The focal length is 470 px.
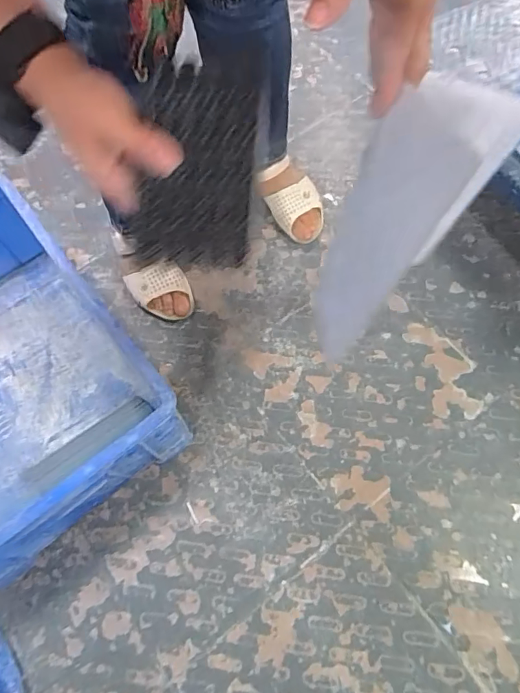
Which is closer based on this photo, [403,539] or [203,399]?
[403,539]

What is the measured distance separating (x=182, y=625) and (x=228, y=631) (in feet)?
0.199

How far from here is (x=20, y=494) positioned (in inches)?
26.88

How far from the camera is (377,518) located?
0.658 meters

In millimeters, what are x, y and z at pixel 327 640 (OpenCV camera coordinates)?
(86, 376, 602)

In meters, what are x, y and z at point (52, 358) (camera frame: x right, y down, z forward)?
(-0.340, 0.020, 0.773)

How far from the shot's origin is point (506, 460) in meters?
0.680

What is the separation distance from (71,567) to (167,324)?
0.383 metres

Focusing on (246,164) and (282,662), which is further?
(282,662)

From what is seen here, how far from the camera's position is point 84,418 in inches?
28.55

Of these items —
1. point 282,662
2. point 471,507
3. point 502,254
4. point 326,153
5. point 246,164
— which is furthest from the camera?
point 326,153

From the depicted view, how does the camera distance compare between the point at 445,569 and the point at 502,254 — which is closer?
the point at 445,569

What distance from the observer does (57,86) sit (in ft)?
1.082

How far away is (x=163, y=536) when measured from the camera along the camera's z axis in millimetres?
660

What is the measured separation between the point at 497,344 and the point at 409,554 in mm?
354

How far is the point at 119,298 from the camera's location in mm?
816

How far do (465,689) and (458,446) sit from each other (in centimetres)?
29.9

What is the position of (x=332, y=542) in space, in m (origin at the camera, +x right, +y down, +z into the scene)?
(0.099, 0.269, 0.647)

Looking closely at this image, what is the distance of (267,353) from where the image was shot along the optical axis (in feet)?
2.515

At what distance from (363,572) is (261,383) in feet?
0.991

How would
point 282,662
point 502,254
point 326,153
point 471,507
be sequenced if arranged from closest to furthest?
1. point 282,662
2. point 471,507
3. point 502,254
4. point 326,153

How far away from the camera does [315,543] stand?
647 millimetres

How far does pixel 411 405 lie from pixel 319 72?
0.756m
